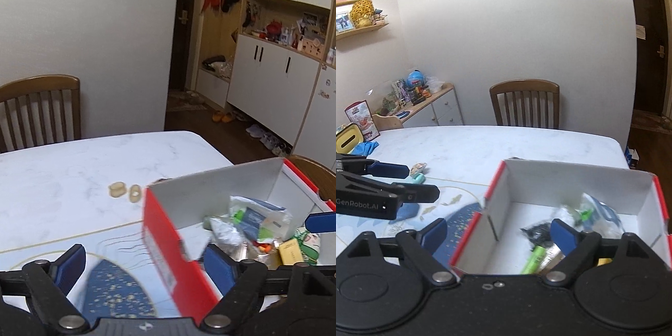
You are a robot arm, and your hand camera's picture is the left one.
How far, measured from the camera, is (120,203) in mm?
442

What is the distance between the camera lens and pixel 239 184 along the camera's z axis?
41.5 cm

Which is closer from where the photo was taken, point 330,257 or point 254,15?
point 330,257

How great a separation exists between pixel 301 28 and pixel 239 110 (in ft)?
3.937

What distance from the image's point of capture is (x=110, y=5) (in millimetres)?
982

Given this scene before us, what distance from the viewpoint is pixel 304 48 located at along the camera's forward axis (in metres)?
1.813

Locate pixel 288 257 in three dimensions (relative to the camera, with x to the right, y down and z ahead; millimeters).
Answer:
(177, 124, 314)

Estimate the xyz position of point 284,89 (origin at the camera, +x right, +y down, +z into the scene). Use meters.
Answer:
(1.036, -0.698, 1.954)

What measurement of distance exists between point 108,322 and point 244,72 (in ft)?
8.590

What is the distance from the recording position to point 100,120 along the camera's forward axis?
1324 mm

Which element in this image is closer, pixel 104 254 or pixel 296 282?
pixel 296 282

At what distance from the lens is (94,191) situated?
45.8 cm

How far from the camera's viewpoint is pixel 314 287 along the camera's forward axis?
74 mm

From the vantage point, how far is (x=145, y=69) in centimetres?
127.5

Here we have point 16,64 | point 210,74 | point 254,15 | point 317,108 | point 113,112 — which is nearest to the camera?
point 16,64

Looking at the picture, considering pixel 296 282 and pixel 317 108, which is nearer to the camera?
pixel 296 282

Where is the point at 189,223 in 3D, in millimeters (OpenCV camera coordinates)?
(37, 92, 409)

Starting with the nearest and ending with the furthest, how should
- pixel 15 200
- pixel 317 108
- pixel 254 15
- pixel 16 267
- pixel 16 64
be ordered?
pixel 16 267, pixel 15 200, pixel 16 64, pixel 317 108, pixel 254 15

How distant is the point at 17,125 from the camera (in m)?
1.039

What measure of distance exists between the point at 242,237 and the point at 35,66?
3.702 ft

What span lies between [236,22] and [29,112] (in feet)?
8.399

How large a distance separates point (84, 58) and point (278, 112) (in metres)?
1.720

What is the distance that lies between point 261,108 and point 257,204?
2.131 metres
